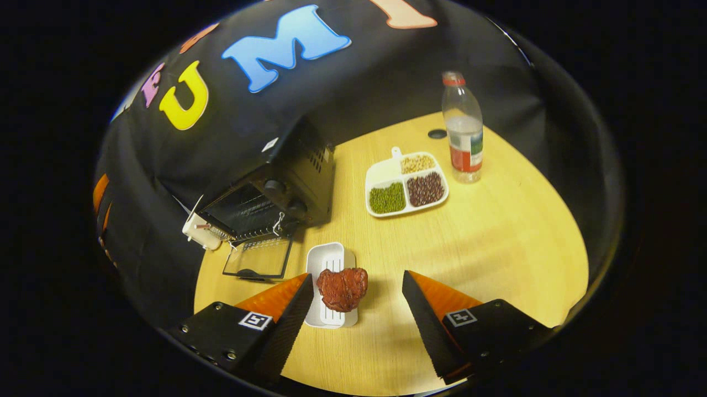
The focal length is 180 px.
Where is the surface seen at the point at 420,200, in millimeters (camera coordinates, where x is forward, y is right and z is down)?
(284, 112, -4)

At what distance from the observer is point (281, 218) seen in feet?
1.143

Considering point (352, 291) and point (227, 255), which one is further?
point (227, 255)

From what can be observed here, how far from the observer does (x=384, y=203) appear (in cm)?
31.7

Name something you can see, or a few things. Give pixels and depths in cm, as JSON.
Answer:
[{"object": "electric oven", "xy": [275, 187], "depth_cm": 26.4}, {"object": "small white tray", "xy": [326, 259], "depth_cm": 29.1}, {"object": "food", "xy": [342, 288], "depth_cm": 19.2}, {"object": "wooden table", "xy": [497, 231], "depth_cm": 19.8}]

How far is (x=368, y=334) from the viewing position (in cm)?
18.7

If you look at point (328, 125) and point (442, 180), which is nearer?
point (442, 180)

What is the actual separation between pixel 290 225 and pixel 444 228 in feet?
0.958

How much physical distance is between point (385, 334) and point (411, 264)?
0.420 ft

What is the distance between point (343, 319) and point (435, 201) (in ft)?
0.804

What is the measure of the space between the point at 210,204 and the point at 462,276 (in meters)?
0.500

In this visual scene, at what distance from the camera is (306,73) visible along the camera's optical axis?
33.9 centimetres

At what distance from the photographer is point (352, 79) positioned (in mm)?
358

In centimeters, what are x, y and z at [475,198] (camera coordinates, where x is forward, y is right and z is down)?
(24.7, 20.3, -0.8)

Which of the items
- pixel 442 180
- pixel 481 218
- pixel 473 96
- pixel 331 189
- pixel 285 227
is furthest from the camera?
pixel 331 189

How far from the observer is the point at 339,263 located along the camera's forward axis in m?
0.274

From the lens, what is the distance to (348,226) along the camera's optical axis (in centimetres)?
33.5

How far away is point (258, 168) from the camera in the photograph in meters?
0.245
